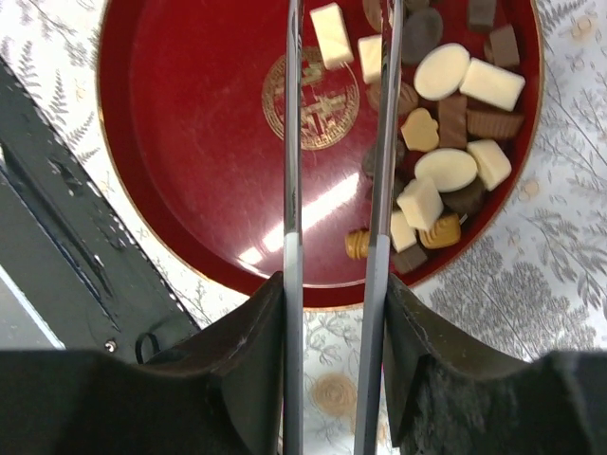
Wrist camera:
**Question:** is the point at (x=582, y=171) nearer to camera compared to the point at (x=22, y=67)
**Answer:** Yes.

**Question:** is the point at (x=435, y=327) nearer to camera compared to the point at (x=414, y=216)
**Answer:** Yes.

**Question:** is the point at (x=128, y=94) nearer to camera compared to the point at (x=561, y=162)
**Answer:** No.

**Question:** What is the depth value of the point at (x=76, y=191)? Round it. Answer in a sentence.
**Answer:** That's 0.35 m.

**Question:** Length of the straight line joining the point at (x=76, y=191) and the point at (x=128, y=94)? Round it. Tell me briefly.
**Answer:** Around 0.09 m.

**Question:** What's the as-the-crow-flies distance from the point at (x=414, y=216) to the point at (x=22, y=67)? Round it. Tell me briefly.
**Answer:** Looks like 0.33 m.

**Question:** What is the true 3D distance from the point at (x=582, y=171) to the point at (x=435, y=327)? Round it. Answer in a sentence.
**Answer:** It's about 0.25 m.

